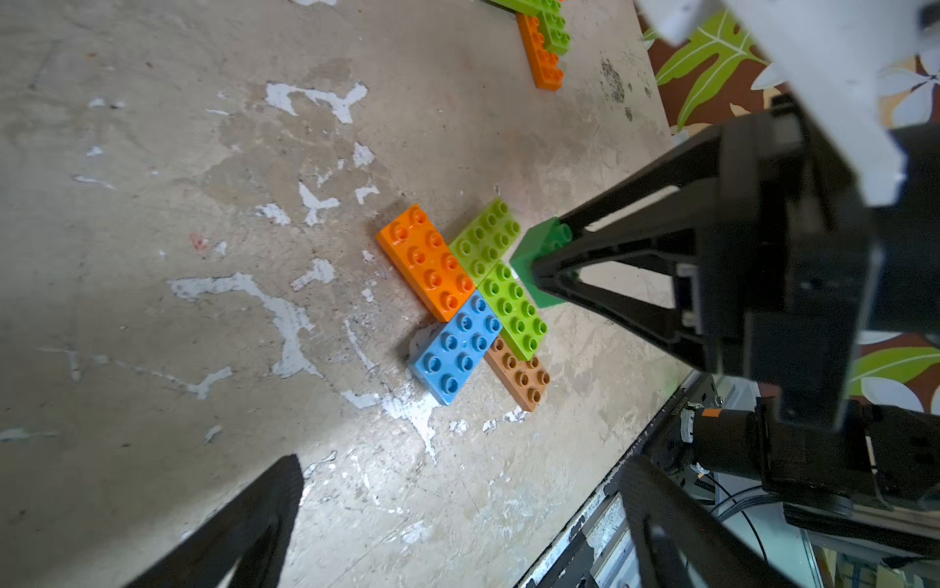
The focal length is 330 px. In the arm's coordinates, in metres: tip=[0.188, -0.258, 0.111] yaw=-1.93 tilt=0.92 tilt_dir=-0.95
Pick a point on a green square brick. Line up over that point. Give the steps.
Green square brick: pixel (524, 325)
Going straight down, the gripper lands at: (352, 432)
Offset right in the image ≈ 0.107 m
Offset up in the image ≈ 0.059 m
Image right, in the arm's axes = (cos(yaw), sin(yaw)) = (cos(-1.93), sin(-1.93)) = (-0.352, -0.936)
Image up, in the arm's axes = (-sin(yaw), cos(yaw)) = (0.936, -0.352)
Move = offset right · image right + offset up · image up = 0.107 · (-0.352, -0.936) + 0.059 · (0.936, -0.352) = (0.018, -0.121) m
Goal = tip + move = (0.188, -0.258) + (0.018, -0.121) = (0.206, -0.379) m
Length of the move = √(0.018² + (-0.121)²) = 0.122 m
Lined up before the move (within 0.02 m)? 0.122 ≥ 0.02, so no
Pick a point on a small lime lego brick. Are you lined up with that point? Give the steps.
Small lime lego brick: pixel (481, 243)
Going straight down, the gripper lands at: (352, 432)
Offset right in the image ≈ 0.071 m
Offset up in the image ≈ 0.109 m
Image right, in the arm's axes = (cos(yaw), sin(yaw)) = (cos(-1.93), sin(-1.93)) = (-0.352, -0.936)
Image up, in the arm's axes = (-sin(yaw), cos(yaw)) = (0.936, -0.352)
Move = offset right · image right + offset up · image up = 0.071 · (-0.352, -0.936) + 0.109 · (0.936, -0.352) = (0.077, -0.105) m
Goal = tip + move = (0.188, -0.258) + (0.077, -0.105) = (0.265, -0.363) m
Length of the move = √(0.077² + (-0.105)²) = 0.130 m
Lined up (within 0.02 m)? 0.130 ≥ 0.02, so no
